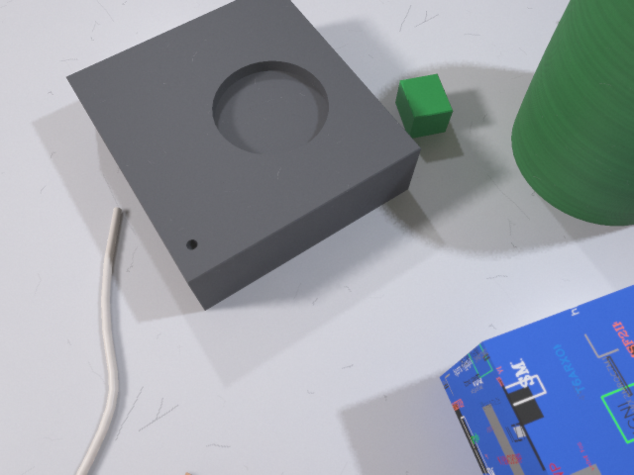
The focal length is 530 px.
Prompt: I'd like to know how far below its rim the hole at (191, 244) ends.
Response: 4 mm

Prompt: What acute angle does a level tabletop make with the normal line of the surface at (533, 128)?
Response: 4 deg

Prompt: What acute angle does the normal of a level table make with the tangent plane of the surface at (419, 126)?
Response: 0 deg

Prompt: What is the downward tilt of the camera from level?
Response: 65 deg

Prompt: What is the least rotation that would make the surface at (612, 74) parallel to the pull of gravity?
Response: 1 deg

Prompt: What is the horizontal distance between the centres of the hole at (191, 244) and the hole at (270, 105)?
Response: 73 mm

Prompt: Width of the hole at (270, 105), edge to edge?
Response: 52 mm

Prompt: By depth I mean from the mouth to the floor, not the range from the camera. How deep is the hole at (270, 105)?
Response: 6 mm

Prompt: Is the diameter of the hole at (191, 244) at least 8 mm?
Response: Nope

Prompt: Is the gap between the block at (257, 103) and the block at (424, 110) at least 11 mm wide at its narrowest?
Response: Yep

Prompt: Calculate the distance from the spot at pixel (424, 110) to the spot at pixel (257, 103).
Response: 80 mm

